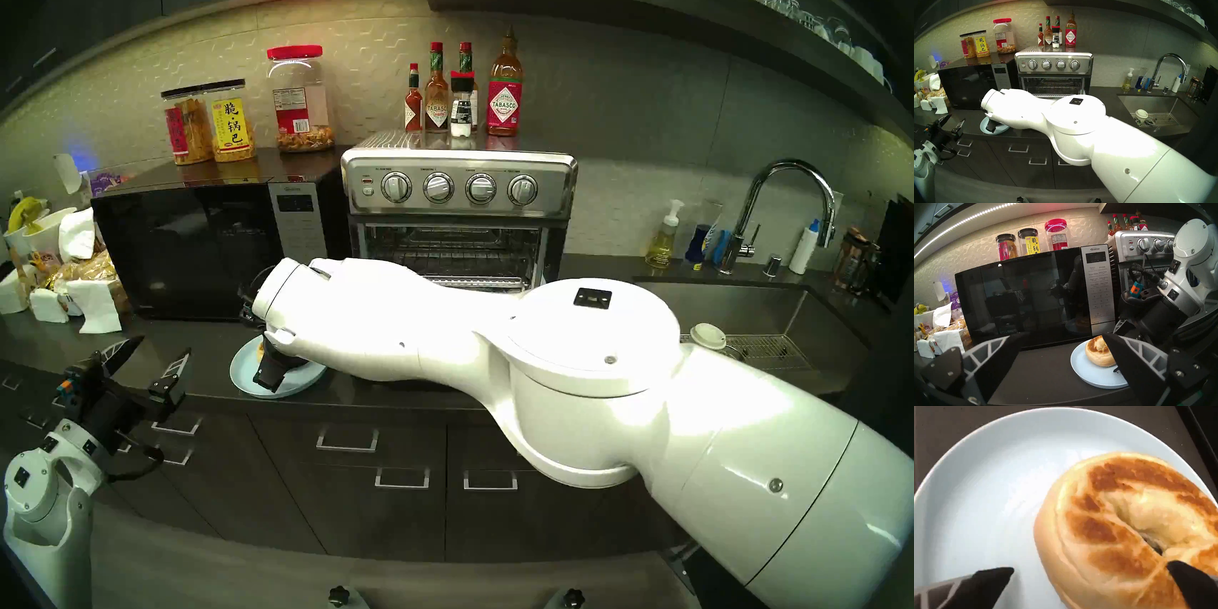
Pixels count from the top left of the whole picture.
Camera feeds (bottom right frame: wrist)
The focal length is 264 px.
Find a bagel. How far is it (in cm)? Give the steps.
Position in the image: (1138, 547)
Endpoints: (1059, 477), (1179, 590)
Apparent size = sqrt((1179 - 1059)**2 + (590 - 477)**2) = 165 px
Real size ~ 7.4 cm
Distance from the camera = focal length * real size / apparent size = 264 * 7.4 / 165 = 11.8 cm
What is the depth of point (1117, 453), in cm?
14.3
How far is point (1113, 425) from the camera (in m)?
0.17
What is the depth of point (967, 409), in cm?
16.4
